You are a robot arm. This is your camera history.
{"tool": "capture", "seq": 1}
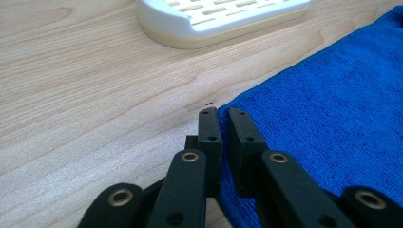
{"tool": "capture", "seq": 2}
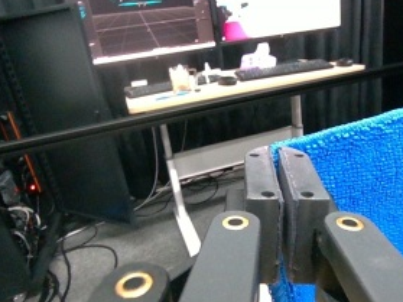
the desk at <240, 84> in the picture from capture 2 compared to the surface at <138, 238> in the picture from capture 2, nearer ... the desk at <240, 84> in the picture from capture 2
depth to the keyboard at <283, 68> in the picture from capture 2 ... 135.5 centimetres
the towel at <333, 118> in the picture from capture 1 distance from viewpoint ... 11.8 centimetres
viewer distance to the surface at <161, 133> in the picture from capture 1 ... 11.1 centimetres
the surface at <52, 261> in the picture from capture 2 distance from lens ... 163.7 centimetres
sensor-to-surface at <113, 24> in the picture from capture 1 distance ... 14.8 centimetres
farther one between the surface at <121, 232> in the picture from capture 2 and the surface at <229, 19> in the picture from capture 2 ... the surface at <121, 232> in the picture from capture 2
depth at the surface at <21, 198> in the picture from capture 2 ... 172.5 centimetres
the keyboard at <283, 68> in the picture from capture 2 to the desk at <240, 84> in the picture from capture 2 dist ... 24.0 centimetres
